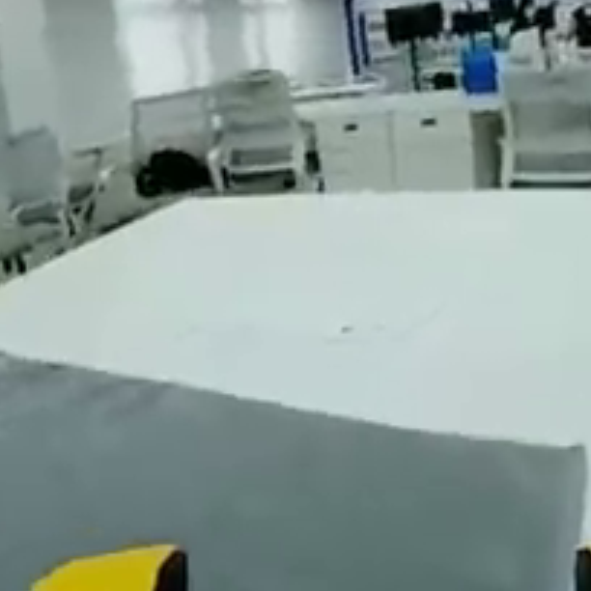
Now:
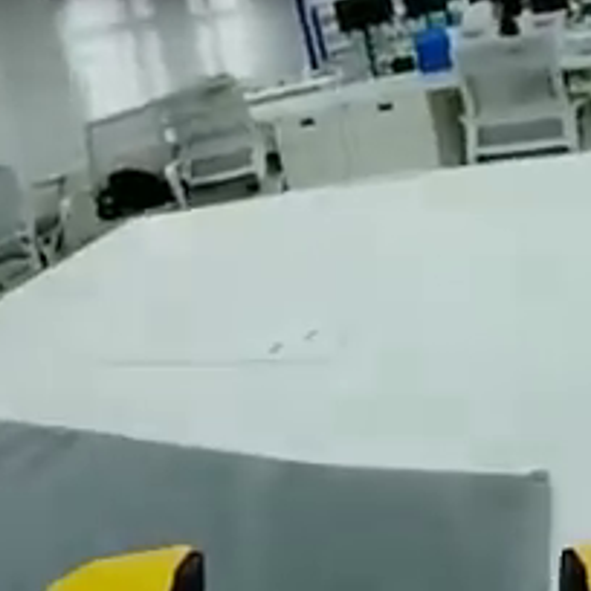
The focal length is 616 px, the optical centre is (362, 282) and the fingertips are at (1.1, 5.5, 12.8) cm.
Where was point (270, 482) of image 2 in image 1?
[335, 438]
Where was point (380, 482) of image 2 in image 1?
[440, 446]
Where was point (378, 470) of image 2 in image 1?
[438, 437]
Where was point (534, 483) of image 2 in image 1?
[572, 455]
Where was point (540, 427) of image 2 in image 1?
[576, 416]
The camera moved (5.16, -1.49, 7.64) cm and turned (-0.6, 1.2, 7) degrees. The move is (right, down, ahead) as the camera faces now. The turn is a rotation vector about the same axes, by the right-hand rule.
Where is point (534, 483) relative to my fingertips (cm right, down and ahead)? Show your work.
In image 1: (572, 455)
Lens distortion: large, but it mostly cancels out here
With the camera's turn undone = (572, 455) rotated by (0.6, -1.2, -7) degrees = (576, 421)
Parallax in y = 421 - 483 = -62 px
Pixels from centre = 421 - 282 = 139 px
Depth = (focal length × move down - pixels from centre × move ahead) / parallax = (616 × (-1.49) - 139 × 7.64) / (-62) = (-917.84 - 1061.96) / (-62) = -1979.8 / (-62) = 31.9 cm
Right of the camera ≈ 9.5 cm
Down from the camera ≈ 11.2 cm
From the fingertips = (right, down, depth) - fingertips = (9.5, 11.2, 31.9) - (1.1, 5.5, 12.8) = (8.4, 5.7, 19.1) cm
Between the fingers? no
